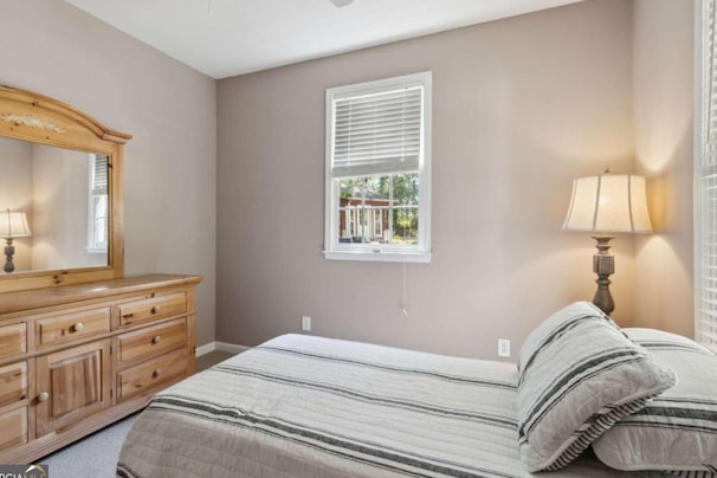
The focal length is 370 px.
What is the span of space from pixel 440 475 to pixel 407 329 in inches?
81.0

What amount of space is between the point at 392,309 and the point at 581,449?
2.10 m

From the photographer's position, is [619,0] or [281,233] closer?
[619,0]

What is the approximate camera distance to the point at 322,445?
1.05 metres

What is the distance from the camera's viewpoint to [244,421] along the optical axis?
1.15 metres

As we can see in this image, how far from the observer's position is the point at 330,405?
4.16 ft

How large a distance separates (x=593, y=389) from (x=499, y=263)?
1834 mm

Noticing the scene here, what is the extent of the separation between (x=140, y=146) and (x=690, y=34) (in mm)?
3488

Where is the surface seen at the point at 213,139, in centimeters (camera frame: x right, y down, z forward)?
(-145, -100, 365)

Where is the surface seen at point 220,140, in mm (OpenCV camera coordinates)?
(-1381, -989, 3657)

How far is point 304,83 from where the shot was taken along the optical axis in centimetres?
329

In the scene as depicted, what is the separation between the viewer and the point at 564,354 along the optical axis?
1.16 m

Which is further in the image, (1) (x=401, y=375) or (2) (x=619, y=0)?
(2) (x=619, y=0)

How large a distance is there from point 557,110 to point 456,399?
7.07 ft

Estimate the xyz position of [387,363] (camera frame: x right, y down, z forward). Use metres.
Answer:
(0.13, 0.56, 1.67)

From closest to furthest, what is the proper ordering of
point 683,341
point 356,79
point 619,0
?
point 683,341 → point 619,0 → point 356,79

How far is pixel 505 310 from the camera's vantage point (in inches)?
106

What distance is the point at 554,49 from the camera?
2.56 meters

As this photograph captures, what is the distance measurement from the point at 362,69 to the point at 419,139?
31.3 inches

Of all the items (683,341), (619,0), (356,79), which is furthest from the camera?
(356,79)

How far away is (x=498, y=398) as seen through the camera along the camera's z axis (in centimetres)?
134

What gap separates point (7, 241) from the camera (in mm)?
2083

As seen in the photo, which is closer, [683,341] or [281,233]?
[683,341]
